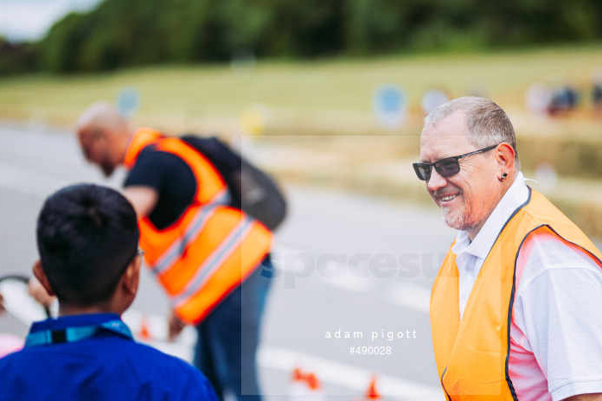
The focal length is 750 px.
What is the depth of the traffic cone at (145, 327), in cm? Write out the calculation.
Edge pixels: (144, 316), (149, 339)
Physical size ≈ 21.5 cm
Size in pixels = √((149 - 144)² + (339 - 316)²) = 24 px
Depth = focal length · physical size / size in pixels = 750 · 21.5 / 24 = 671.9 cm
